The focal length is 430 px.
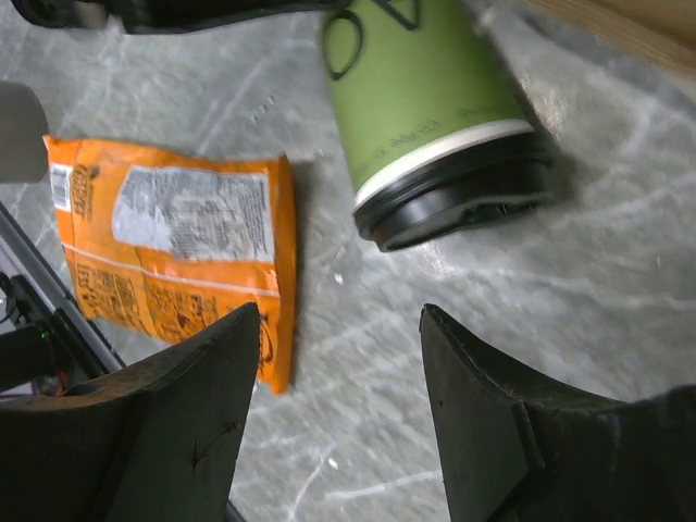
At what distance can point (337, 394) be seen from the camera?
0.993 ft

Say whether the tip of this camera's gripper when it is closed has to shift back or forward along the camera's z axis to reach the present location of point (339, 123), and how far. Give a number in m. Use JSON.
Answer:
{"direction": "forward", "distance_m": 0.035}

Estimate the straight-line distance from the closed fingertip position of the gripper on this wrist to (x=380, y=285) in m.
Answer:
0.122

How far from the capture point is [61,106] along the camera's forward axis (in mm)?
416

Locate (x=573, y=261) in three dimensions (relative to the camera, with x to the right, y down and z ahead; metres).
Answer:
(0.108, 0.001, 0.211)

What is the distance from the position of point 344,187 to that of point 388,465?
19.0 centimetres

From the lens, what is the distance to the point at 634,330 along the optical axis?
202 mm

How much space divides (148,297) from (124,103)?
0.557 ft

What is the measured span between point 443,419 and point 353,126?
116mm

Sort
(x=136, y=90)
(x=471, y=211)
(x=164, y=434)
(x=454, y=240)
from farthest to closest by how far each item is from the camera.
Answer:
1. (x=136, y=90)
2. (x=454, y=240)
3. (x=471, y=211)
4. (x=164, y=434)

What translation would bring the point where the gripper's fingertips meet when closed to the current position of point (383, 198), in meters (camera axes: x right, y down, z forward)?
(0.016, -0.041, 0.012)

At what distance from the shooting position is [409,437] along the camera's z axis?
27.8cm

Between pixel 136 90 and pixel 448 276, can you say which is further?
pixel 136 90

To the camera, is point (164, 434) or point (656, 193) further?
point (656, 193)

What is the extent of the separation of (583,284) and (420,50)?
137 millimetres

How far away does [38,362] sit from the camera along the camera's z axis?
472 millimetres

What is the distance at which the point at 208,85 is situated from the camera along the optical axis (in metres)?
0.313

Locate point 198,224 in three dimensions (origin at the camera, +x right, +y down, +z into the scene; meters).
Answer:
(-0.109, -0.024, 0.296)

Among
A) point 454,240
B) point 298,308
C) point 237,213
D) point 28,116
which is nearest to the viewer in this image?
point 454,240

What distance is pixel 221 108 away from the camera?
0.311m

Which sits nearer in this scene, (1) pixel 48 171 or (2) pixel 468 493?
(2) pixel 468 493

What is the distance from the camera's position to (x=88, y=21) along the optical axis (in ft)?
0.464

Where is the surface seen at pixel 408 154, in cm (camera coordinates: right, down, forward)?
(1.9, -3.8, 15.5)

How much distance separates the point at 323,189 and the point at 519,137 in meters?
0.147

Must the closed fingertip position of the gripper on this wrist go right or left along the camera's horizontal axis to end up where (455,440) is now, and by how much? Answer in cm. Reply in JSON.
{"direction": "right", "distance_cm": 2.8}

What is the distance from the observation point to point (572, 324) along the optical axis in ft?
0.708

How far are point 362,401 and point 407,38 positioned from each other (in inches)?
8.84
